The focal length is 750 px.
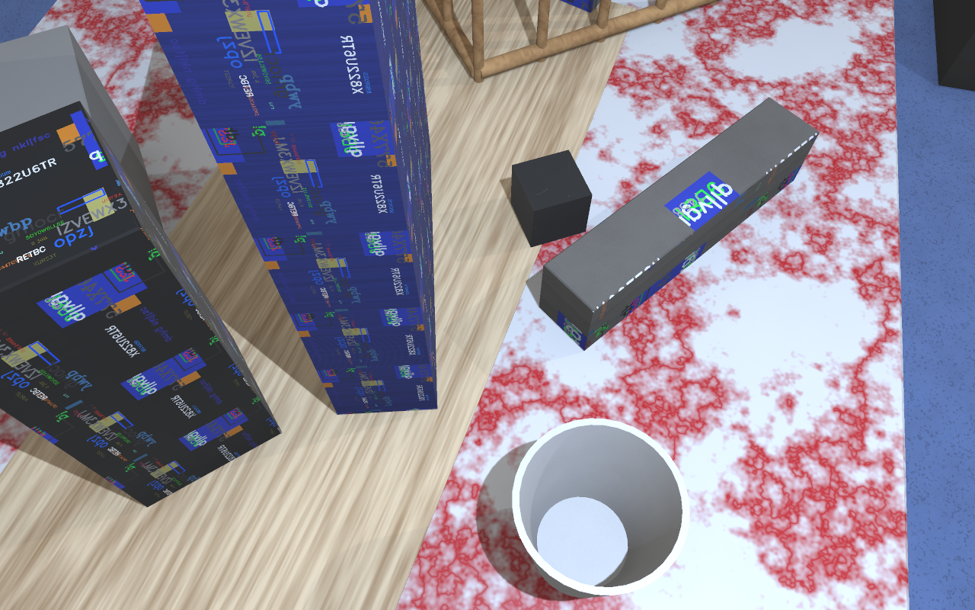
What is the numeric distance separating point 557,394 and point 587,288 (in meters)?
0.063

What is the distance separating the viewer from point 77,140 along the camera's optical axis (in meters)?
0.258

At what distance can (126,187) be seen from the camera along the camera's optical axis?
26.8 cm

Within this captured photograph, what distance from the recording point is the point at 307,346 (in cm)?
33.5

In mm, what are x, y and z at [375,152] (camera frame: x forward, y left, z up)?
(228, 34, 47)

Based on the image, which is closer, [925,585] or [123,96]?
[123,96]

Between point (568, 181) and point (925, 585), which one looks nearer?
point (568, 181)

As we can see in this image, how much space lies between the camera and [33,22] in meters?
1.472

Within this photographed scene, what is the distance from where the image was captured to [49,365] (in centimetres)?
26.4

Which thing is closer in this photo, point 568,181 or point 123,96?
point 568,181

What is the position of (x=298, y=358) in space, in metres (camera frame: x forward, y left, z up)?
(0.423, 0.107, -0.030)

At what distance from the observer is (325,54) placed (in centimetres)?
19.5

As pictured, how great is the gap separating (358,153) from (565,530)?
0.227 metres

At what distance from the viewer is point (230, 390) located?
0.341 meters

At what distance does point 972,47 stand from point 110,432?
4.842ft

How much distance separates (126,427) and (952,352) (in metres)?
1.144

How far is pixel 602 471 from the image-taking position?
1.165ft

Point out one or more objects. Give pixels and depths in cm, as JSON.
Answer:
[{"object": "cube", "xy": [550, 197], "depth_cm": 43.4}]
